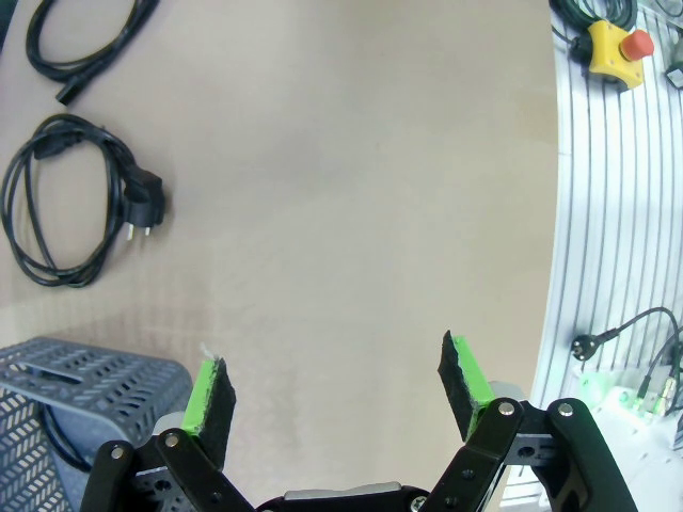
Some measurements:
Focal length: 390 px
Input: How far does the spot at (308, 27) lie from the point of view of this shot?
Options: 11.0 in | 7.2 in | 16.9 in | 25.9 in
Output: 11.0 in
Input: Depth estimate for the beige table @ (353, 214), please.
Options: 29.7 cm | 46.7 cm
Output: 29.7 cm
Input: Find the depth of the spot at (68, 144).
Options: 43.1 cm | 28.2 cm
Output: 28.2 cm
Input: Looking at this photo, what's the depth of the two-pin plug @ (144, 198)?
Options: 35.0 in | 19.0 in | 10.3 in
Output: 10.3 in
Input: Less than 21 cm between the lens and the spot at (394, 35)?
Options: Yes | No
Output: No
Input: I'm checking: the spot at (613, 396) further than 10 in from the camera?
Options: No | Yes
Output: Yes
